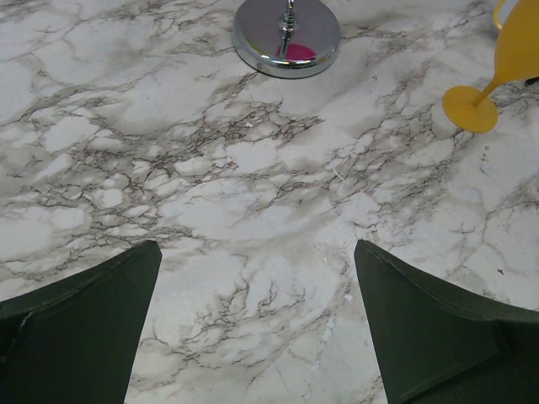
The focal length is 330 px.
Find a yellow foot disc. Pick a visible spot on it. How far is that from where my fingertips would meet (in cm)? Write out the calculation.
Where the fingertips would meet: pixel (257, 248), depth ≈ 14.9 cm
Yellow foot disc: pixel (480, 118), depth ≈ 42.5 cm
Ahead = object depth - fingertip depth = 42.5 - 14.9 = 27.6 cm
Right of the fingertips ≈ 27.8 cm
Down from the fingertips ≈ -13.3 cm
Straight-line distance = √(ahead² + right² + down²) = √(27.6² + 27.8² + (-13.3)²) = 41.4 cm
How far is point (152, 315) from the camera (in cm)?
30.4
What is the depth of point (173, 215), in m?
0.34
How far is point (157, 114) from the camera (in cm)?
38.7
